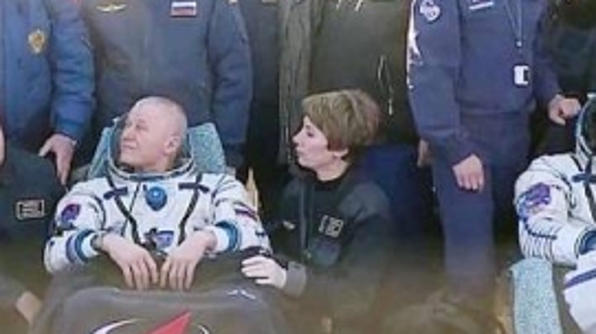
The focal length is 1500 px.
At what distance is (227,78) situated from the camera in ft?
10.7

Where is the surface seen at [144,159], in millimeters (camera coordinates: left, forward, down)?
(304, 2947, -15)

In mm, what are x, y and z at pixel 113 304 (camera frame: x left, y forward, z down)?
(329, 2651, 245)

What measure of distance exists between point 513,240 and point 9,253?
3.29ft

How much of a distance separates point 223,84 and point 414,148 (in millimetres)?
437

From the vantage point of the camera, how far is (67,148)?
314 centimetres

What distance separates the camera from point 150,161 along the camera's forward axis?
9.67ft

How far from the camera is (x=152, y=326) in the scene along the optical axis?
2629 mm

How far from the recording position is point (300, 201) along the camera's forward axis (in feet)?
10.2

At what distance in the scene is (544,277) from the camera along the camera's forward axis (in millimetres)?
2812

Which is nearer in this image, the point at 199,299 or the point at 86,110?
the point at 199,299

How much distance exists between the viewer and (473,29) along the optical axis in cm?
307

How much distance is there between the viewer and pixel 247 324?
2678 mm

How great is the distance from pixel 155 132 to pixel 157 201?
0.14 m

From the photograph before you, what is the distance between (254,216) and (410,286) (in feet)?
1.13

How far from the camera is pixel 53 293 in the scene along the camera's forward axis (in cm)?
282

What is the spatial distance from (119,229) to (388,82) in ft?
2.38

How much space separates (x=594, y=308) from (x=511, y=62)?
0.57m

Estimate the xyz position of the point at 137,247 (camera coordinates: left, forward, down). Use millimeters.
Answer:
(306, 2844, 153)

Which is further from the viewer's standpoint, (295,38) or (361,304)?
(295,38)

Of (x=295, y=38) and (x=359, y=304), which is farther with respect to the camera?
(x=295, y=38)
